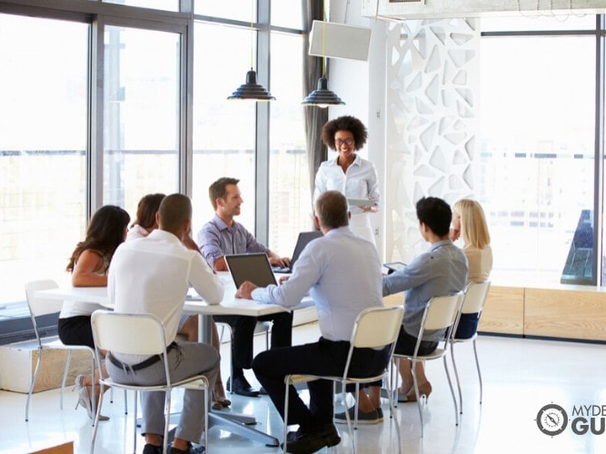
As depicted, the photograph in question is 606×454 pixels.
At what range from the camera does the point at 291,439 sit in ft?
16.2

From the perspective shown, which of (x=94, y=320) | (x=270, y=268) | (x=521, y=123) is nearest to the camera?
(x=94, y=320)

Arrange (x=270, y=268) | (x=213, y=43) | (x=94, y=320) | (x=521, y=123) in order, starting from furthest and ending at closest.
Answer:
(x=521, y=123)
(x=213, y=43)
(x=270, y=268)
(x=94, y=320)

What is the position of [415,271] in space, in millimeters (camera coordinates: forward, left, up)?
(5272, -621, -243)

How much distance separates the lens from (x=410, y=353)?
5.31 meters

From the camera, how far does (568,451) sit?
4973 millimetres

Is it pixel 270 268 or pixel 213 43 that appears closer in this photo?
pixel 270 268

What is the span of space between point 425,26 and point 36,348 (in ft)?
15.3

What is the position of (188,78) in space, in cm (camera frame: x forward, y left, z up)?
(748, 89, 116)

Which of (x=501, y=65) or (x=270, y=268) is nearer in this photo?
(x=270, y=268)

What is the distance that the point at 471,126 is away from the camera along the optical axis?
8.63 m

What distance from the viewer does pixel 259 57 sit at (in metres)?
8.28

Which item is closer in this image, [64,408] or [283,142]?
[64,408]

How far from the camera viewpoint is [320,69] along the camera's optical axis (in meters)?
8.75

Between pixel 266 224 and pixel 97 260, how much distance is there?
340 cm

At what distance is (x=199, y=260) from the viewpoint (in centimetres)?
445

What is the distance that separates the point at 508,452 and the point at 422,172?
4.23 meters

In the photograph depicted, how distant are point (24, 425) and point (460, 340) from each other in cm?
258

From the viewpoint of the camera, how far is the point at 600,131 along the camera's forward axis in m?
8.79

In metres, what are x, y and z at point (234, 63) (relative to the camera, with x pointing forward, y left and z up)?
(8.08, 0.57, 1.38)

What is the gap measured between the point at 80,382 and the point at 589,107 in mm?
5585

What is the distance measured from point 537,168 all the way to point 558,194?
33cm

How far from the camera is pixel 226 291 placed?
16.8 ft
